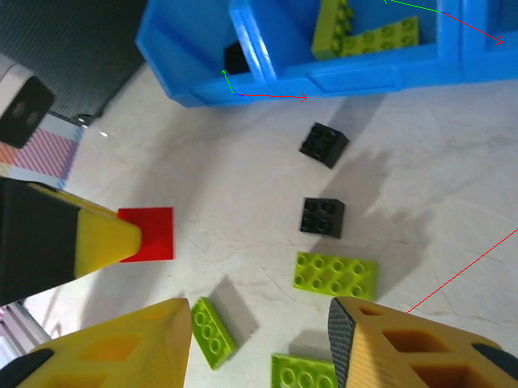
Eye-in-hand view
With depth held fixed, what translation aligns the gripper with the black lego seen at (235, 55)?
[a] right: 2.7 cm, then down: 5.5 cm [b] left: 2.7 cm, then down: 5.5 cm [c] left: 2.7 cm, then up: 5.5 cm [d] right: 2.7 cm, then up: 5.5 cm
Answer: c
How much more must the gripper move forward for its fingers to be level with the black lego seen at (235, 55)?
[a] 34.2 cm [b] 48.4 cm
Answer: a
